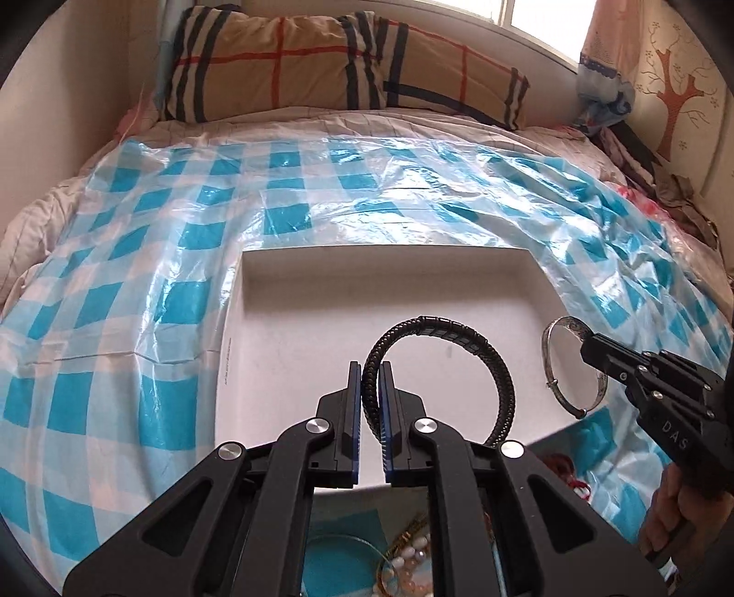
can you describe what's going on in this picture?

a black gripper is holding a dark braided bracelet over an open white box, while a hand-held gripper on the right holds a silvery bracelet. the box sits on a blue and white checked sheet covering a bed, with some beaded jewelry near the bottom. plaid pillows and a bright window are at the back.

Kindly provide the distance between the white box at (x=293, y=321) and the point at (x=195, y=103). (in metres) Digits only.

0.742

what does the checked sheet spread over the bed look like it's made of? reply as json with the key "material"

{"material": "thin shiny plastic"}

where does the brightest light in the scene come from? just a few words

the window at the top right

